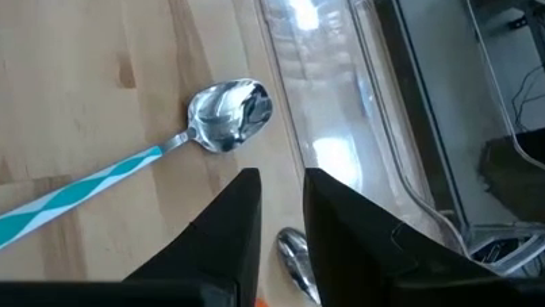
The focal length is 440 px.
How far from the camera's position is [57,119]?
21.8 centimetres

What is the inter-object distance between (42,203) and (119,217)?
1.67 inches

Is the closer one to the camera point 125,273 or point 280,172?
point 125,273

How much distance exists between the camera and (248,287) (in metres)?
0.07

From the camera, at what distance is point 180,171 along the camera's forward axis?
25.8cm

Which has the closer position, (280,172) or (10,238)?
(10,238)

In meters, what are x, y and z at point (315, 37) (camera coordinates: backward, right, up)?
(-0.366, 0.036, 0.098)

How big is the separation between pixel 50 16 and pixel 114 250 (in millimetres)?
129

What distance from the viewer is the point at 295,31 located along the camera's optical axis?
35.1 centimetres

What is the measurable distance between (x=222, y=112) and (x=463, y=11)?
0.25 m

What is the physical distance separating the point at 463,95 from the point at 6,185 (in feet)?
1.20

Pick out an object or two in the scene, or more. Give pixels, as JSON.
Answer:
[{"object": "clear tray", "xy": [400, 79]}]

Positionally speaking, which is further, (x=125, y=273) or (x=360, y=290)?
(x=125, y=273)

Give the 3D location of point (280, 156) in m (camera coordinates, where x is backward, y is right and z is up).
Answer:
(-0.312, 0.005, -0.001)

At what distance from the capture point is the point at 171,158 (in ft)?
0.84

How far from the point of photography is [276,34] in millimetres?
336

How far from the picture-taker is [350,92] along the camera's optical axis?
379 mm

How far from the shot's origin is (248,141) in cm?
29.6
